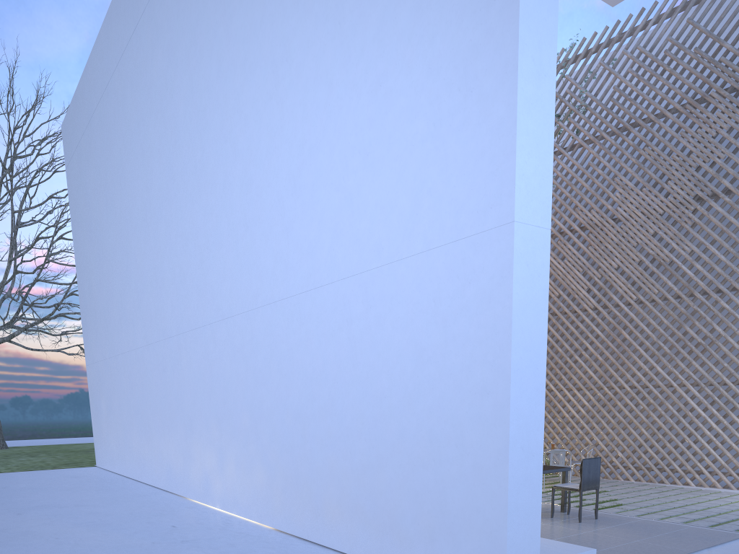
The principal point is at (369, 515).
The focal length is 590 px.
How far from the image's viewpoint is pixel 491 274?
2.12m

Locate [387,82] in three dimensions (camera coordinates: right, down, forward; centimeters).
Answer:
(8, -178, 244)

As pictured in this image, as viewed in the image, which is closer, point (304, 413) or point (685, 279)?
point (304, 413)

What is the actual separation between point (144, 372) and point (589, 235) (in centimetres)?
455

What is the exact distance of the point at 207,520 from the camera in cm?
422

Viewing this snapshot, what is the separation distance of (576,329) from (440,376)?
432 cm

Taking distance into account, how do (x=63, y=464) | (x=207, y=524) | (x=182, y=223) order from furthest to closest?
(x=63, y=464) > (x=182, y=223) > (x=207, y=524)

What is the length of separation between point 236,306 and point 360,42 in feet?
5.67

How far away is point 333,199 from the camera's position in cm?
286

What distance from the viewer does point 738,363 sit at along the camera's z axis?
4.98 m

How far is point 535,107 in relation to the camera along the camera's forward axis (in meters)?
1.99

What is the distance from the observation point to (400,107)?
7.88 ft

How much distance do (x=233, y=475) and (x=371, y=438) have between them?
1774mm

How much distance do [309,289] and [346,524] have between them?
4.12 feet

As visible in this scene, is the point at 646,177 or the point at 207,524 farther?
the point at 646,177

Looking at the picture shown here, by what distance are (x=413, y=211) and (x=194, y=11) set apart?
9.42 feet

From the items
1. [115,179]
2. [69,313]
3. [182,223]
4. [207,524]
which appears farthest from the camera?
[69,313]

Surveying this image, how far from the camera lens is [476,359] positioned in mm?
2229

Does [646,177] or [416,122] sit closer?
[416,122]

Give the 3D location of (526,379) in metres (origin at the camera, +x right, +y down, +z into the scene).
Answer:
(0.57, -0.50, 2.15)

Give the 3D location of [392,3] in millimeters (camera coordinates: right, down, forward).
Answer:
(91, -2044, 2367)

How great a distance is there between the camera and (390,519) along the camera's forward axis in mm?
2803

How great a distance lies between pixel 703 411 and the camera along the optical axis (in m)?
5.25
